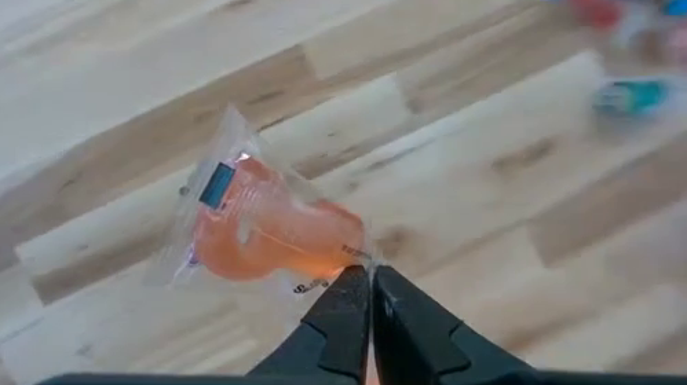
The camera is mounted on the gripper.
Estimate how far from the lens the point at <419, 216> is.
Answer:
Around 31.4 cm.
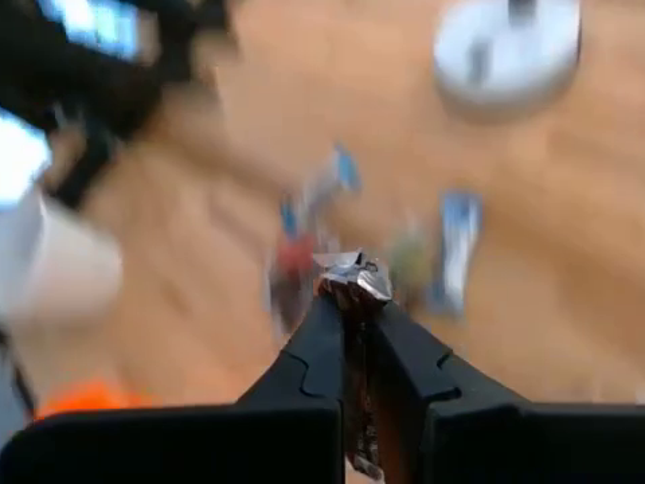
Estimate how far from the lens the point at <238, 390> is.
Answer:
Around 41.6 cm.
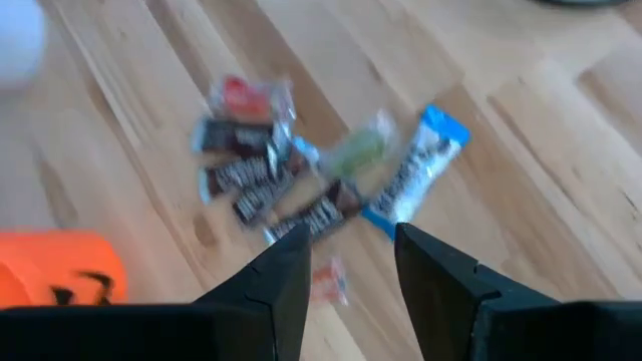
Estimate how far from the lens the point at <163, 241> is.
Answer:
Around 29.5 cm.
